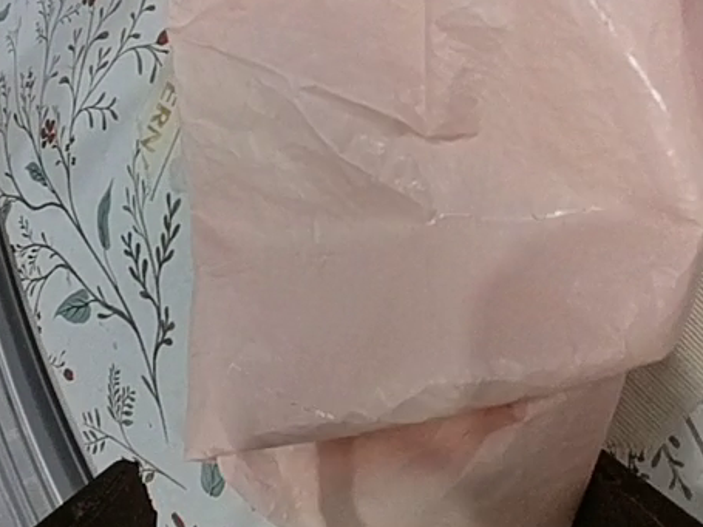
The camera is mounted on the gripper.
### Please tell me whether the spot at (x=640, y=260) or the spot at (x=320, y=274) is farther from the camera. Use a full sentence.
As for the spot at (x=640, y=260) and the spot at (x=320, y=274), the farther away is the spot at (x=320, y=274).

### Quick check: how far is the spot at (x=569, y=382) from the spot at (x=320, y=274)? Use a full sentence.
Taking depth into account, the spot at (x=569, y=382) and the spot at (x=320, y=274) are 56 mm apart.

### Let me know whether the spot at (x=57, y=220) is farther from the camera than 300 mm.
No

